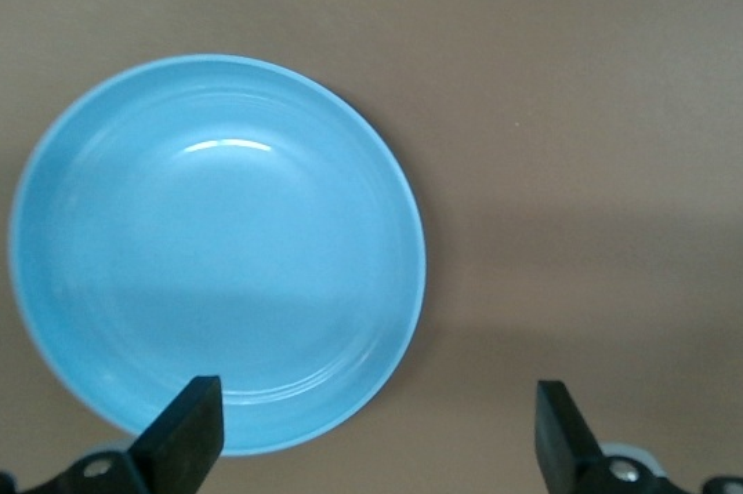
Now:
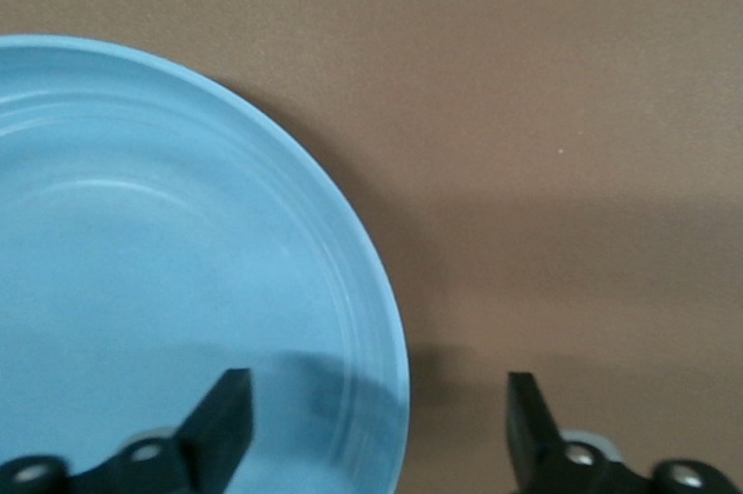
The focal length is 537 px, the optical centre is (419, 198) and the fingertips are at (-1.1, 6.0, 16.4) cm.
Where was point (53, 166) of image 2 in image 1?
[203, 133]
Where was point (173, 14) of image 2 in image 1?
[279, 39]
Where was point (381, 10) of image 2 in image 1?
[406, 36]
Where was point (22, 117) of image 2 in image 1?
[188, 102]
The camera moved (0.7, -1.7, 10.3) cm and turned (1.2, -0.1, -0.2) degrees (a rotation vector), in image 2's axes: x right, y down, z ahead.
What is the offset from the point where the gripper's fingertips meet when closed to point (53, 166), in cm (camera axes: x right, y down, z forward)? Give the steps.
Same point in image 1: (203, 133)
Lens distortion: small
Corrected for the turn = (203, 133) rotated by (-1.2, 0.1, 0.2) degrees = (205, 144)
Disparity in x = 205 - 53 = 152 px
Pixels from centre = 205 - 419 = -214 px
Depth = (focal length * move right - pixels from centre * move ahead) / disparity = (537 * 0.7 - (-214) * 10.3) / 152 = (375.9 - (-2204.2)) / 152 = 2580.1 / 152 = 17.0 cm
Right of the camera: about -11.8 cm
Down from the camera: about -1.0 cm
Offset = (right, down, depth) - fingertips = (-11.8, -1.0, 17.0) - (-1.1, 6.0, 16.4) = (-10.7, -7.0, 0.6) cm
Between the fingers? no
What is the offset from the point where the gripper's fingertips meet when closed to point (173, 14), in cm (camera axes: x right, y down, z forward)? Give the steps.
Same point in image 1: (279, 39)
Lens distortion: small
Corrected for the turn = (279, 39) rotated by (-1.2, 0.1, 0.2) degrees = (281, 51)
Disparity in x = 281 - 173 = 108 px
Pixels from centre = 281 - 419 = -138 px
Depth = (focal length * move right - pixels from centre * move ahead) / disparity = (537 * 0.7 - (-138) * 10.3) / 108 = (375.9 - (-1421.4)) / 108 = 1797.3 / 108 = 16.6 cm
Right of the camera = (x - centre x) * depth / focal length = (173 - 419) * 16.6 / 537 = -7.6 cm
Down from the camera = (y - centre y) * depth / focal length = (14 - 198) * 16.6 / 537 = -5.7 cm
Offset = (right, down, depth) - fingertips = (-7.6, -5.7, 16.6) - (-1.1, 6.0, 16.4) = (-6.5, -11.7, 0.2) cm
Between the fingers? no
